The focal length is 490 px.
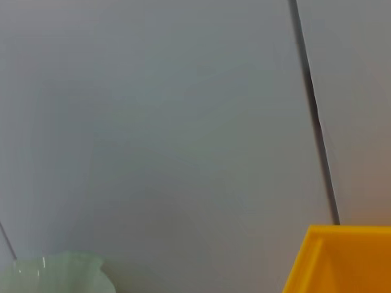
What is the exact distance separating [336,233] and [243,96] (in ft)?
0.38

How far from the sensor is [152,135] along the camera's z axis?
420mm

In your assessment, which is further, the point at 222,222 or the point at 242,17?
the point at 222,222

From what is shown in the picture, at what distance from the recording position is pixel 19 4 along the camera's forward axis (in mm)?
426

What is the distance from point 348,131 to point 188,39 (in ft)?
0.44

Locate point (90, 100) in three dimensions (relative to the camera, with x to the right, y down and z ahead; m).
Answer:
(-0.094, -0.041, 0.436)

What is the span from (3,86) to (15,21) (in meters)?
0.07

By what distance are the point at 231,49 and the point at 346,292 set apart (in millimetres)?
188

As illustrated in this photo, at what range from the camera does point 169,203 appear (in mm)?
443

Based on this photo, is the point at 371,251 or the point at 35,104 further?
the point at 35,104

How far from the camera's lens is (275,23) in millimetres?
328

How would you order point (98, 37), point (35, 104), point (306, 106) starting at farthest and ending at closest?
point (35, 104) > point (98, 37) > point (306, 106)

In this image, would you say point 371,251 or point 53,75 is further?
point 53,75

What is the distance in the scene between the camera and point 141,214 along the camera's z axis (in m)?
0.47

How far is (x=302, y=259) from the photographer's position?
1.017ft

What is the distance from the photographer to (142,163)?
439mm

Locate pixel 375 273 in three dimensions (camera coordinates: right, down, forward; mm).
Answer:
(119, 84, 324)

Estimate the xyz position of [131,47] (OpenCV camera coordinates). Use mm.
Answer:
(-51, -80, 391)

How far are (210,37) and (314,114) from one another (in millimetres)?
93

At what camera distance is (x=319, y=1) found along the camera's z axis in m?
0.31

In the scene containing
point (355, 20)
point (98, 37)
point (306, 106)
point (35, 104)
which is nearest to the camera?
point (355, 20)

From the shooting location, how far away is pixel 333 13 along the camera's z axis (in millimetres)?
307

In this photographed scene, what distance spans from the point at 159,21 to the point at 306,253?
0.20 m
